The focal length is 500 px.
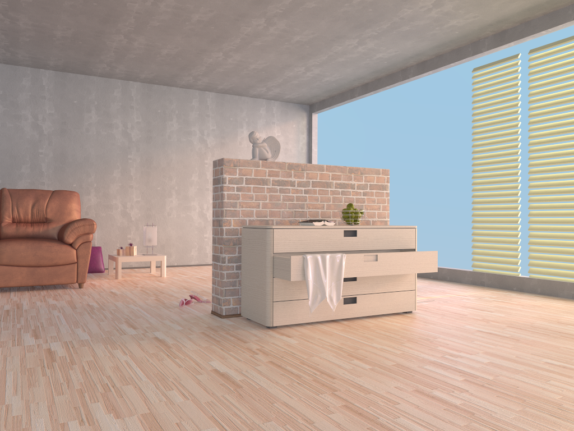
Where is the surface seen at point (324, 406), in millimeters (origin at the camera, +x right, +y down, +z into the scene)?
(130, 663, 1732)

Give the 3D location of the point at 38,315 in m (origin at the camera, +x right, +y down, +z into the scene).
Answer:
(-1.67, 0.67, 3.35)

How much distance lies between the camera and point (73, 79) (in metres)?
6.22

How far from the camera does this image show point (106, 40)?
16.7ft

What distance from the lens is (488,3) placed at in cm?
417

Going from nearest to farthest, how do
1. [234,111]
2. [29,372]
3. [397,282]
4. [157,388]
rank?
[157,388] → [29,372] → [397,282] → [234,111]

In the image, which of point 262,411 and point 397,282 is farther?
point 397,282

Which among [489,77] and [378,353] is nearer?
[378,353]

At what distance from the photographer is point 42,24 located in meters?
4.67

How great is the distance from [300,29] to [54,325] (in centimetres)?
336

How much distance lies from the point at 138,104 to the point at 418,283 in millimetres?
4242

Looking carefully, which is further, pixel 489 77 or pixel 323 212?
pixel 489 77

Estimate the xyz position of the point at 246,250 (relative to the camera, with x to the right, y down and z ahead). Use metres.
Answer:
(-0.26, 0.22, 3.20)

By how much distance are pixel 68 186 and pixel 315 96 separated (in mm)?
3600

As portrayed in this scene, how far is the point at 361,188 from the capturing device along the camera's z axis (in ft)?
12.6

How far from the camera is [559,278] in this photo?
430 cm

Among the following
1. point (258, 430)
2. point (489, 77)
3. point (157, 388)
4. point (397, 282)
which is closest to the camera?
point (258, 430)

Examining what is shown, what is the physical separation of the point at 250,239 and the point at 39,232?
115 inches

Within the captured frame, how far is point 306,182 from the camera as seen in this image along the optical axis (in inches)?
141

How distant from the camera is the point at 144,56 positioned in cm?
556

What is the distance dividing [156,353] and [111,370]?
0.96ft

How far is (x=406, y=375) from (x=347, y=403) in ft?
1.42

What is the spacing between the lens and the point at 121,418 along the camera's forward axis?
5.30ft
